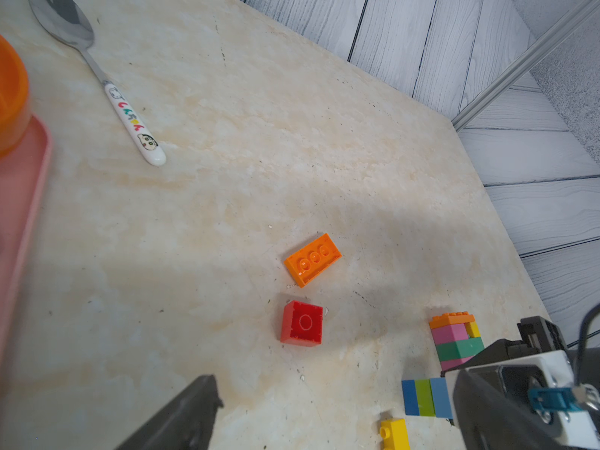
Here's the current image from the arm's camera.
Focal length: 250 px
Q: Which side would I find the blue brick near (408, 383) on relative to my fingers, left or right?
A: right
Q: What is the depth gap between the gripper fingertips and the small red lego brick near (303, 316), along the approach direction only? I need it in centimeters. Spell it out.
A: eleven centimetres
Q: From the tips of the fingers, how far forward along the approach axis is the orange brick near (310, 261)? I need it in centimeters. Spell it out.
A: seventeen centimetres
Q: how far forward along the tool axis is the blue brick near (408, 383) relative to the finger tips
I need it in centimeters. Spell it out.
A: eleven centimetres
Q: Self-check: in my camera frame, up or down to aim at the blue brick near (408, 383)?
A: down
Q: Estimate the left/right move needed to align the gripper with the orange brick near (310, 261). I need it in centimeters. Spell it out.
A: left by two centimetres
